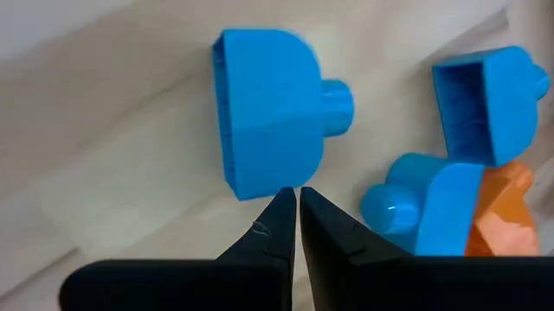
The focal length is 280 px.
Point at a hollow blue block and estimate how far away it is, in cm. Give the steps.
Location: (418, 207)
Edges: (367, 192), (472, 214)
Apparent size = √((472 - 367)² + (214 - 192)²) = 107 px
Real size ≈ 6.0 cm
Distance from the camera = focal length × real size / apparent size = 280 × 6.0 / 107 = 15.7 cm
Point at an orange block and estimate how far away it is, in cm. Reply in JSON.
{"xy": [503, 236], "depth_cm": 17.0}
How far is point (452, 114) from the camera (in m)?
0.171
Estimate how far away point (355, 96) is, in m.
0.155
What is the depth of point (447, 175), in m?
0.146
